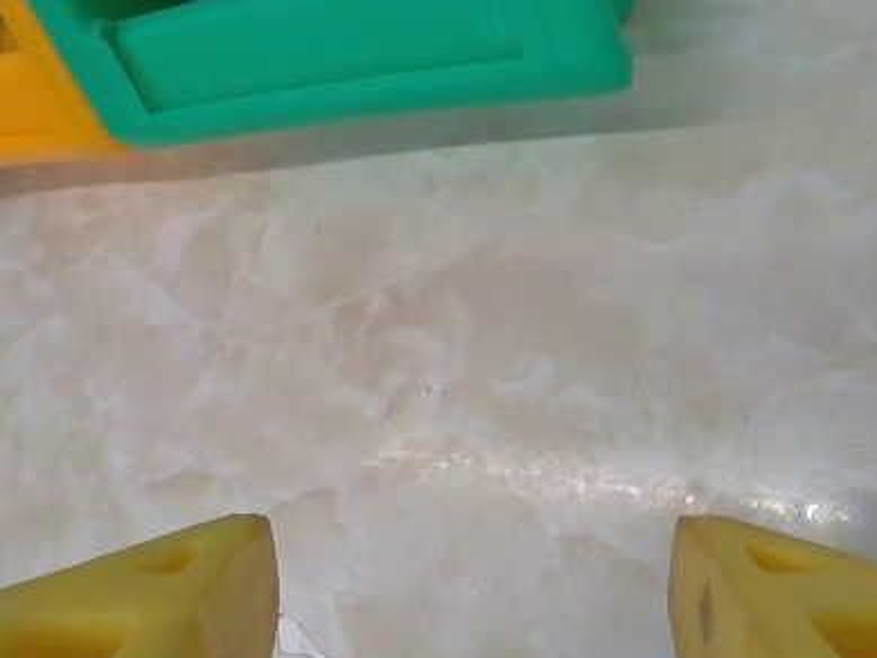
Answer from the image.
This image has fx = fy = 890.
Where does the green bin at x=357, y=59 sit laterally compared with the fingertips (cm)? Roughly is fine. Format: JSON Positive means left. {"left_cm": 2}
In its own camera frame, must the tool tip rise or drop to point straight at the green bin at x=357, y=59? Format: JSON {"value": "up"}
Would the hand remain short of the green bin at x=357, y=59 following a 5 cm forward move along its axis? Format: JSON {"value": true}
